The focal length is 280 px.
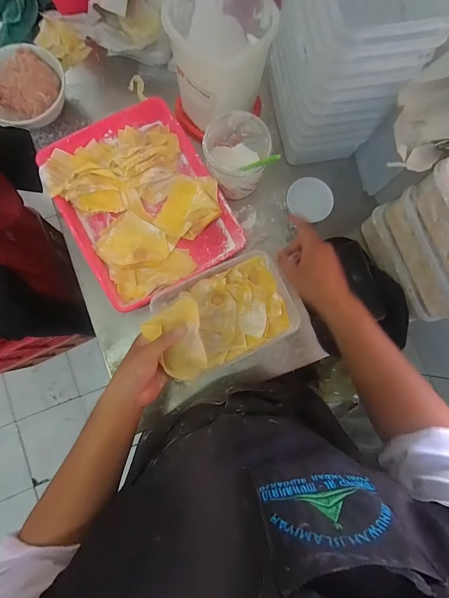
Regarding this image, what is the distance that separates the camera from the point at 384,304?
1.812ft

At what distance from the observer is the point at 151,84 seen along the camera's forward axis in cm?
63.4

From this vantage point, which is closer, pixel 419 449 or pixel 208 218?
pixel 419 449

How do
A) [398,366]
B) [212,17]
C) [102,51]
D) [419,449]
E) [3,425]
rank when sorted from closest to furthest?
1. [419,449]
2. [398,366]
3. [212,17]
4. [102,51]
5. [3,425]

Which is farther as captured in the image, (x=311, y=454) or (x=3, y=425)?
(x=3, y=425)

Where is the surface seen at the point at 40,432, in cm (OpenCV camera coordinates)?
(-86.7, 63.2, 132.7)

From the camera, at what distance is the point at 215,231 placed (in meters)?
0.58

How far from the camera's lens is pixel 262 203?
0.61 meters

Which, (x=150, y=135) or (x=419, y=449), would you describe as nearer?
(x=419, y=449)

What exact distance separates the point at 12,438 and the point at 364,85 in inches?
70.14

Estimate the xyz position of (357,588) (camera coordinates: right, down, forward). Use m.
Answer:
(0.074, 0.161, 0.156)

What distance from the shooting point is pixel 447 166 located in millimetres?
396

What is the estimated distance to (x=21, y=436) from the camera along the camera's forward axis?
130.1cm

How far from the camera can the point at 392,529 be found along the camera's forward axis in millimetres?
178

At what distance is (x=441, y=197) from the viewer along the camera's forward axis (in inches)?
16.24

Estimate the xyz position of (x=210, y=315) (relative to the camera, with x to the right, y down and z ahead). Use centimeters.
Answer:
(-2.6, 3.1, 51.5)

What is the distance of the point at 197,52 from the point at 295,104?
18.7 centimetres

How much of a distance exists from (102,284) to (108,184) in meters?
0.20

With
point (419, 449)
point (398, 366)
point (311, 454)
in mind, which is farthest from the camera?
point (398, 366)

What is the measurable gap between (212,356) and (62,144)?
501mm

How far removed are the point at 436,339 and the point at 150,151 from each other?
0.84 m

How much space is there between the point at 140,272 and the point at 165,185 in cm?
18.9

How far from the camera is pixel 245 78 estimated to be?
1.685ft
